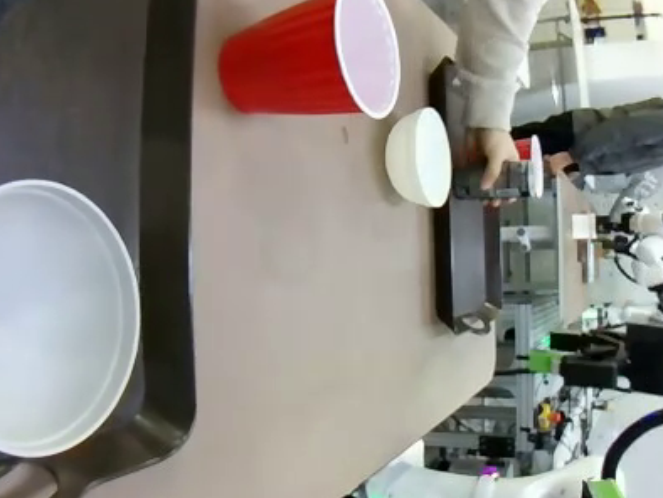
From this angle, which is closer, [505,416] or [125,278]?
[125,278]

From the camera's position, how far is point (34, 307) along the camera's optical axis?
278 millimetres

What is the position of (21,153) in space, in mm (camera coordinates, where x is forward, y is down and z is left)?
(278, -49, 156)

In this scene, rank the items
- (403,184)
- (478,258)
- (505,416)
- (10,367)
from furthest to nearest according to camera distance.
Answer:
(505,416) > (478,258) > (403,184) > (10,367)

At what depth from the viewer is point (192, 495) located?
0.378 metres

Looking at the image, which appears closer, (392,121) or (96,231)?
(96,231)

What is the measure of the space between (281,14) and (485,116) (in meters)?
0.476

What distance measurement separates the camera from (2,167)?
267 millimetres

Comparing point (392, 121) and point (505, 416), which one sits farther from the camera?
point (505, 416)

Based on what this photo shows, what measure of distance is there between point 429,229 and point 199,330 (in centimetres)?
46.7

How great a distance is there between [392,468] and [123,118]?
2.645 feet

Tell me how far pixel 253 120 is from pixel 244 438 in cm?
23.9

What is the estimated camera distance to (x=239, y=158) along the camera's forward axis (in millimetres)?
446

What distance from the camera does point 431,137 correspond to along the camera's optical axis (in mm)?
670

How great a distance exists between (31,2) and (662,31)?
15.382 feet

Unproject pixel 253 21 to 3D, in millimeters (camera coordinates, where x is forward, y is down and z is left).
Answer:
(460, -180, 64)

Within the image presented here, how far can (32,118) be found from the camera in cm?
28.4

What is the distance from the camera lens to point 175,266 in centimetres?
35.0

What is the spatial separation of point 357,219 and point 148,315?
0.302m

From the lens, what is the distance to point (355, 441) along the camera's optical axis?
59.0 centimetres

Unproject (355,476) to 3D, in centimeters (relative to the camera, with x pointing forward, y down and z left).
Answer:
(58.7, 23.0, -2.2)

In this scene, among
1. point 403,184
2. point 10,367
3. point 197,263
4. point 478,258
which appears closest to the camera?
point 10,367

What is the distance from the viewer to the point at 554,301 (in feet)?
7.669
